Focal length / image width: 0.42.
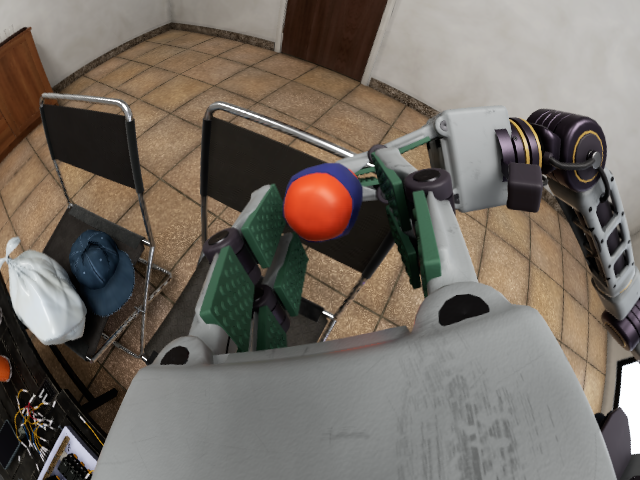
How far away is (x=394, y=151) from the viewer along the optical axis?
115mm

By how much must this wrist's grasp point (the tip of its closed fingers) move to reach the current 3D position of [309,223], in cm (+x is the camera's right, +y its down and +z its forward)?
(-1.1, 0.2, -4.7)

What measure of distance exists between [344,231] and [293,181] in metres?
0.023

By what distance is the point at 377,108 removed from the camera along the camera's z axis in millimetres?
1743

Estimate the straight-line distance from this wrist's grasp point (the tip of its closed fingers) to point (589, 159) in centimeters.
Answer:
22.7

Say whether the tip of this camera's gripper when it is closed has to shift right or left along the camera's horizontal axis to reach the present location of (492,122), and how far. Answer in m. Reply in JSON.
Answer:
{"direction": "right", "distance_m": 0.124}

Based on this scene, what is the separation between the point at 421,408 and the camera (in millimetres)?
25

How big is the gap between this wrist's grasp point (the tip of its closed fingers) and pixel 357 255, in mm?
424

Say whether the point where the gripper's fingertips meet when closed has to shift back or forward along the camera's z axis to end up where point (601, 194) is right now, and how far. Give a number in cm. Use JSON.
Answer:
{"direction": "forward", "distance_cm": 3.5}

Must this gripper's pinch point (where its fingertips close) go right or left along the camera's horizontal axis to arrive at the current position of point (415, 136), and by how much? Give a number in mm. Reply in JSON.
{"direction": "right", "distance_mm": 63}

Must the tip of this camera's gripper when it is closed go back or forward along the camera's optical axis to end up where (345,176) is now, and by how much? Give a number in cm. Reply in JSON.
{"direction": "back", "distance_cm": 4.0}

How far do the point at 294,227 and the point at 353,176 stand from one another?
0.038 m

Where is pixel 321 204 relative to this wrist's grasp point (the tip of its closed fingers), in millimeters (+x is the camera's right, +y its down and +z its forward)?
(-8, -4, -50)

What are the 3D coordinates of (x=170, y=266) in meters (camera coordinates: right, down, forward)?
(-0.597, 0.106, 0.968)

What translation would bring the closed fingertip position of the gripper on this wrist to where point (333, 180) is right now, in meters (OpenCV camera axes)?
(-0.004, -0.011, -0.047)

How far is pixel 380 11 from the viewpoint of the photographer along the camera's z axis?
4.484ft

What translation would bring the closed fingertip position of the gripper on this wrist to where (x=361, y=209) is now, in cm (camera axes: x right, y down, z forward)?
(6.6, -4.8, 34.8)

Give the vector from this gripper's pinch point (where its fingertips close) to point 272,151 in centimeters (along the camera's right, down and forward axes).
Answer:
(-9.4, -15.3, 33.7)

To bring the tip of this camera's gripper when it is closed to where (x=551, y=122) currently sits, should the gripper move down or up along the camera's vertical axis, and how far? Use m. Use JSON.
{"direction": "up", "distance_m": 0.100}
